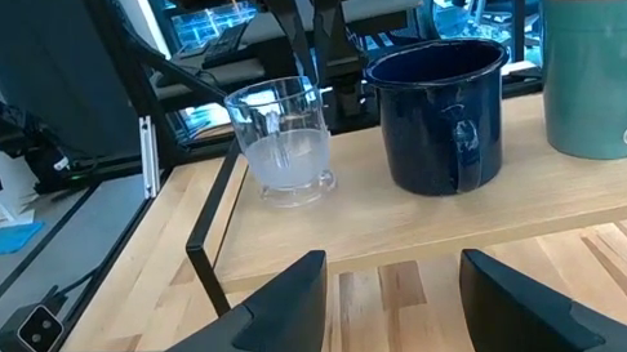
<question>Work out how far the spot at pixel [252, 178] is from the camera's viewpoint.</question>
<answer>40.3cm</answer>
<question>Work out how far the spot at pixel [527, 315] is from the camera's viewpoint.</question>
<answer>6.7cm</answer>
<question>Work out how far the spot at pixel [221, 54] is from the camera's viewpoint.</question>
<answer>125.3cm</answer>
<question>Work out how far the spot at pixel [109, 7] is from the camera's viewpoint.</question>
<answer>71.8cm</answer>
